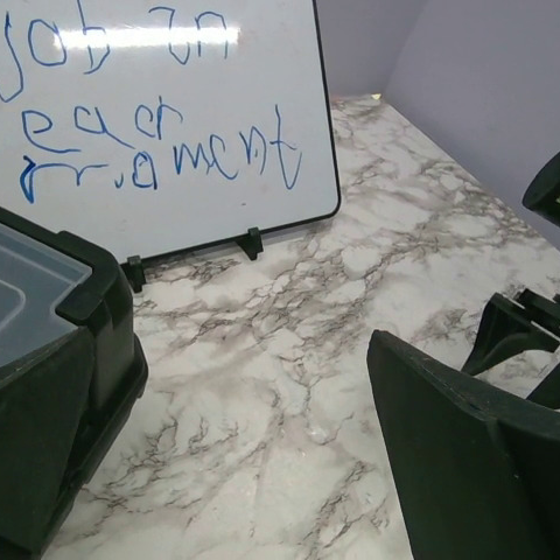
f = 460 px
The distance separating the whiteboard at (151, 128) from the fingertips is 388 millimeters.
